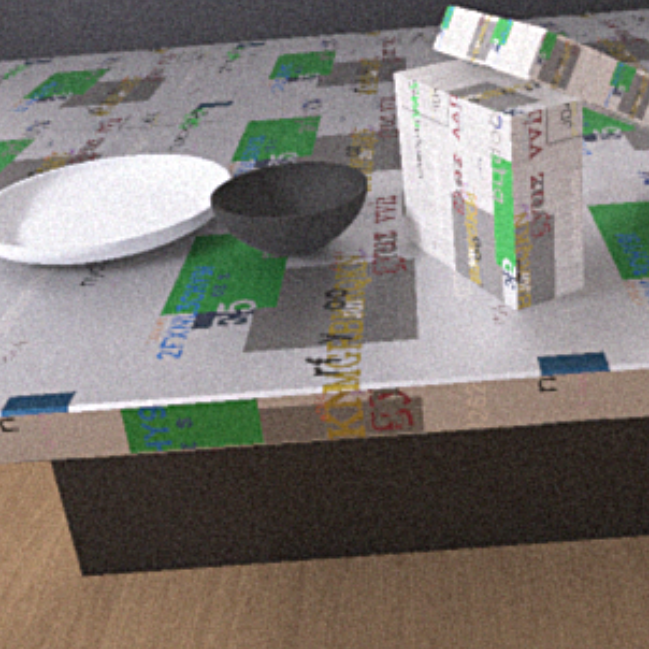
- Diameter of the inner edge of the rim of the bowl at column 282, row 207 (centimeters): 9
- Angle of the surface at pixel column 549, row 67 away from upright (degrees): 0
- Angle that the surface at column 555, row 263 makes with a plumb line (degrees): 0
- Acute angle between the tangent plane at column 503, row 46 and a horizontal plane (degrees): 62
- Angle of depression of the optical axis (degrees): 28
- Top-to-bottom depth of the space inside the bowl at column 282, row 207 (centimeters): 3
